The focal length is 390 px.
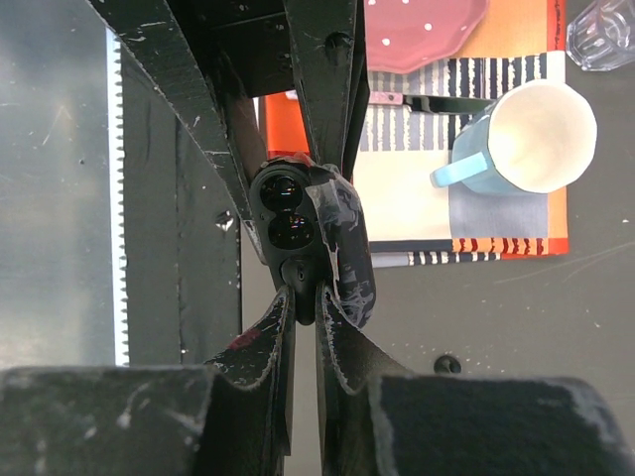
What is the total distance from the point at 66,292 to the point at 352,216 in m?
0.385

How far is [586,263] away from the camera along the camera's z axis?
1.326ft

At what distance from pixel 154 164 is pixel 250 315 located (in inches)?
7.14

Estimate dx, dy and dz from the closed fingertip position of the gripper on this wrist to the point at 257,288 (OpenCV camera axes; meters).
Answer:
(-0.058, 0.028, 0.251)

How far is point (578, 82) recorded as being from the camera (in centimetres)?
39.6

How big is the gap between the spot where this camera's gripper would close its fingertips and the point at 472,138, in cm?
23.7

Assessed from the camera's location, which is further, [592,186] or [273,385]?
[592,186]

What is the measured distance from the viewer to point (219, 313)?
0.398 m

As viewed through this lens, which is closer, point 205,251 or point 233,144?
point 233,144

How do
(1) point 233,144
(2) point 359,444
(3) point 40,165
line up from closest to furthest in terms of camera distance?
1. (2) point 359,444
2. (1) point 233,144
3. (3) point 40,165

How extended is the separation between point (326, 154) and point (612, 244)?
410 millimetres

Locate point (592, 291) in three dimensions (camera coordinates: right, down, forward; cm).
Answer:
(29.1, 5.3, 40.6)

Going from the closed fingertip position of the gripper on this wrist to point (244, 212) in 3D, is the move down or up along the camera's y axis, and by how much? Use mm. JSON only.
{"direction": "up", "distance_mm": 31}

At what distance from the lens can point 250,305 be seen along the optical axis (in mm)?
401

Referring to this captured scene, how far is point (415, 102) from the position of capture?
391 mm

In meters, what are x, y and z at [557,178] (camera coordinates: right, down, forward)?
(0.181, -0.048, 0.291)

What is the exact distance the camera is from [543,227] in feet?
1.259

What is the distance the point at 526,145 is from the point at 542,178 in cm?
4.5

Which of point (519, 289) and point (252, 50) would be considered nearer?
point (252, 50)

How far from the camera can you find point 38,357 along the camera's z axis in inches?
15.59

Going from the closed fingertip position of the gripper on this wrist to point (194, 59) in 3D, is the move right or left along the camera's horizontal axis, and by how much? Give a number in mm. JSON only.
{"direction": "left", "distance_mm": 33}

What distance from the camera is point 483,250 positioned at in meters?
0.386

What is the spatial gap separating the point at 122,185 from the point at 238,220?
0.121 metres

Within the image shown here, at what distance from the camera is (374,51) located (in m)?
0.380

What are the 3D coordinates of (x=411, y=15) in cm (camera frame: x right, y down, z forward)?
(9.3, -22.3, 38.0)

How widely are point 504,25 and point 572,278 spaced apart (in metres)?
0.269

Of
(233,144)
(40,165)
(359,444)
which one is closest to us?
(359,444)
